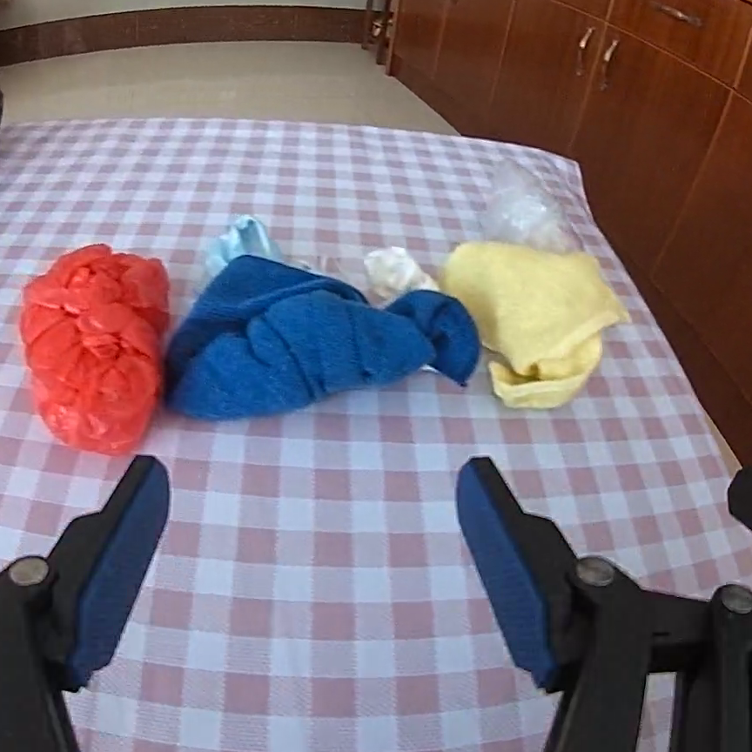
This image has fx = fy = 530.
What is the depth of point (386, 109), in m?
1.744
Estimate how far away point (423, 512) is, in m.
0.202
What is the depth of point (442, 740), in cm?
13.5
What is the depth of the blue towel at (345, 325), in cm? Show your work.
Physical size ≈ 13.0 cm
Edges: (169, 344), (468, 313)
Size in the image = √((468 - 169)² + (344 - 313)²) = 301 px
Distance from the camera = focal length · physical size / size in the image = 530 · 13.0 / 301 = 22.9 cm
